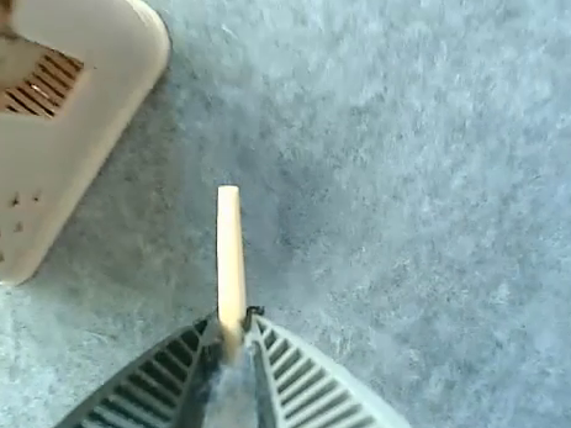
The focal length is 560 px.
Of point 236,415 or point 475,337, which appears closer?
point 236,415

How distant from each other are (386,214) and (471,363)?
7.4 centimetres

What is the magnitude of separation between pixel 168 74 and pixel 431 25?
0.108m

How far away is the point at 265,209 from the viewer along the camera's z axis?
0.793 ft

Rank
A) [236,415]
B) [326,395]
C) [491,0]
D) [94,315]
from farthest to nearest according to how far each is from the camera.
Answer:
[94,315] → [491,0] → [236,415] → [326,395]

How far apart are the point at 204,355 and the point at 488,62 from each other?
0.171m

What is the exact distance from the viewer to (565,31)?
0.736ft

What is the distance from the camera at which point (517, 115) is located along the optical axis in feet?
0.753

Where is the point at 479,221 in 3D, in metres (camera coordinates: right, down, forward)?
(0.079, 0.003, 0.235)

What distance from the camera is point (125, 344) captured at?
0.835 feet

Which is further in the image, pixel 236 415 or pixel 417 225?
pixel 417 225

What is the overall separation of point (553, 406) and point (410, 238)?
3.67 inches

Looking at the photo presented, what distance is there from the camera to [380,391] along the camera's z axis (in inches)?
9.66

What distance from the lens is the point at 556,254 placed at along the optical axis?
23.4 cm

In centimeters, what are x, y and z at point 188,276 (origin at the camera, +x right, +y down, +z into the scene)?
(-4.4, 2.8, 24.8)

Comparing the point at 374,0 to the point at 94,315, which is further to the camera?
the point at 94,315

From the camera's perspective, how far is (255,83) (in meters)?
0.236

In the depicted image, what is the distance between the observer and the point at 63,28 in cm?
15.8

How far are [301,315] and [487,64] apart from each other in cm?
12.7

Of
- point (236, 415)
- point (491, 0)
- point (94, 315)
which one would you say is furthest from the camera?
point (94, 315)

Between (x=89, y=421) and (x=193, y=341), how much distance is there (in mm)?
36

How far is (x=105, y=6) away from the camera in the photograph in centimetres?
17.7

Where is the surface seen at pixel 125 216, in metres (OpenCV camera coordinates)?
(-0.072, 0.001, 0.248)
